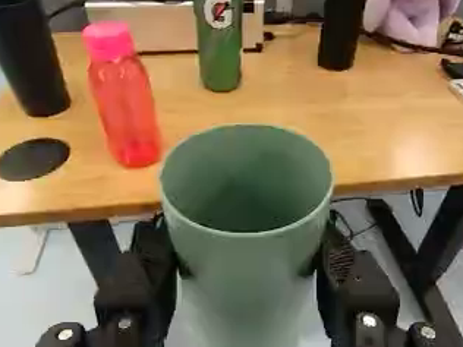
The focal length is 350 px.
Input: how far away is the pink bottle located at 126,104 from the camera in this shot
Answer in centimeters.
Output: ~39.5 centimeters
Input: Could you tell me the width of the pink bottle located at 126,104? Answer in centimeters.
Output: ~6.5 centimeters
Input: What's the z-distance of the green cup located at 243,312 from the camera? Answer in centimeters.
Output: ~15.7 centimeters
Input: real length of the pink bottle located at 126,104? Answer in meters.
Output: ~0.172 meters
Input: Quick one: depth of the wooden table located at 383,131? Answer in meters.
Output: ~0.529 meters
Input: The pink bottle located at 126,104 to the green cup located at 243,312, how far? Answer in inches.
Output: ~12.1 inches
